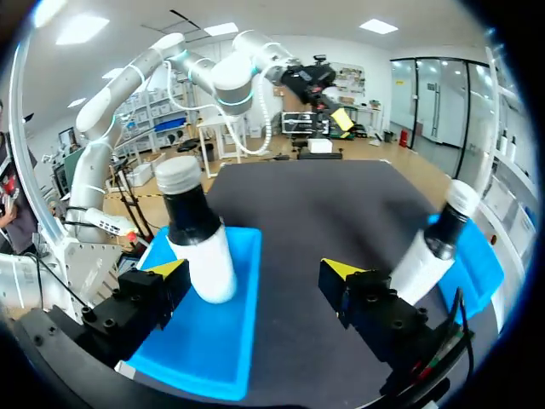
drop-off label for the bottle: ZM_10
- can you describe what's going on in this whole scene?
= it's a wide fisheye view of a bright lab or workshop, with a dark tabletop in front and white robot arms around it. blue trays and black-and-white bottles sit at the left and right of the table. shelves, a white stool and glass doors are in the background.
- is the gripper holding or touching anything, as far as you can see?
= a black-and-white bottle is right by the yellow-tipped jaw on each side, but it's hard to tell if either one is actually being gripped.
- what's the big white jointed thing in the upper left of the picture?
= it's a white robot arm.
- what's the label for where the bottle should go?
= the bottle should go to ZM_10.
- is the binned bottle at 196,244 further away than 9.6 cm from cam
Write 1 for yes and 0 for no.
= 1
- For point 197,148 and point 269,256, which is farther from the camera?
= point 197,148
